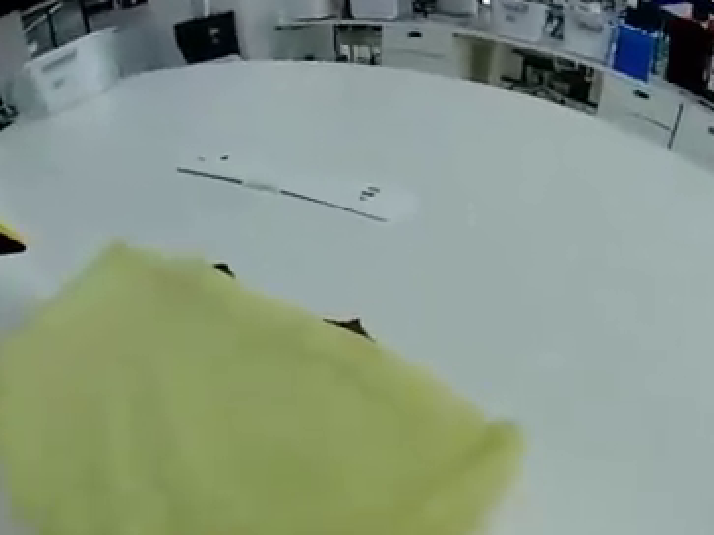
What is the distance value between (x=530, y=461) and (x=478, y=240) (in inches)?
7.63

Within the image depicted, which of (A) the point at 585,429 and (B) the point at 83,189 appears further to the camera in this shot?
(B) the point at 83,189

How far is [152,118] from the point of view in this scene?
0.69m

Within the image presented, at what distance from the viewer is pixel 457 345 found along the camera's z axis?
248 mm

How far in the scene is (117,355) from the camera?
9.46 inches

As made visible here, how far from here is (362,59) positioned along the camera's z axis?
3069mm

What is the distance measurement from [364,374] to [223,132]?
18.58 inches

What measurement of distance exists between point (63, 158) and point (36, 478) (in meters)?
0.66

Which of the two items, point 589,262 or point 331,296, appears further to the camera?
point 589,262

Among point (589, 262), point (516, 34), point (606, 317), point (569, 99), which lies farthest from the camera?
point (569, 99)

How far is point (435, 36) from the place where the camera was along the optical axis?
193.0 centimetres

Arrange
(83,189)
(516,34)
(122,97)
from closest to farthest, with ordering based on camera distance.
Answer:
(83,189)
(122,97)
(516,34)

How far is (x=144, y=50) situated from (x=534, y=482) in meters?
3.52

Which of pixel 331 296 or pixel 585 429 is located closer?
pixel 585 429

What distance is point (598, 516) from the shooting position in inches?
6.20

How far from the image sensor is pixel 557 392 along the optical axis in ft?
0.72

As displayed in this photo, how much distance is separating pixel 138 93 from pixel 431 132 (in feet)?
2.77

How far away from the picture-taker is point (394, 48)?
204.6 centimetres

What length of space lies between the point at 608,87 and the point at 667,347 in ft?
6.22

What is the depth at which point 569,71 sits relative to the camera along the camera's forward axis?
3.61m

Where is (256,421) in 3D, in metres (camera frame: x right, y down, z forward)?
(-0.053, 0.080, 0.201)

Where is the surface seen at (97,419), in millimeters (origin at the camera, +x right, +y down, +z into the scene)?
(-157, 83, 201)

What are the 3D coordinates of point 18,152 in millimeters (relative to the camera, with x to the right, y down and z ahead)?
(-829, -359, 767)
